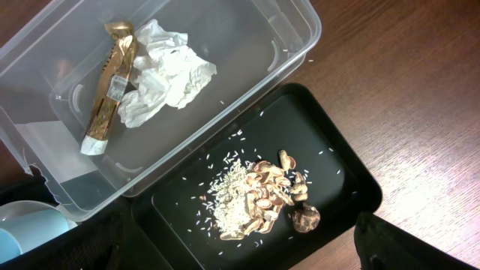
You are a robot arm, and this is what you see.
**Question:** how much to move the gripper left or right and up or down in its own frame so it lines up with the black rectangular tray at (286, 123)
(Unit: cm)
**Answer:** Right by 6.2 cm, down by 4.9 cm

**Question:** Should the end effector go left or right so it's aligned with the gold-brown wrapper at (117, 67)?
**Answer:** Left

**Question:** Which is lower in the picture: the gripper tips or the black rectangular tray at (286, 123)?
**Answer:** The gripper tips

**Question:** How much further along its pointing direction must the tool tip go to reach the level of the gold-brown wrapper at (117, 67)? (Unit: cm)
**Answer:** 23.7 cm

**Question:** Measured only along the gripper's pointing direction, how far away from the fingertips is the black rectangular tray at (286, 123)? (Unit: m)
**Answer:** 0.227 m

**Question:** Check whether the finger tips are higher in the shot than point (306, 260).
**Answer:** Yes

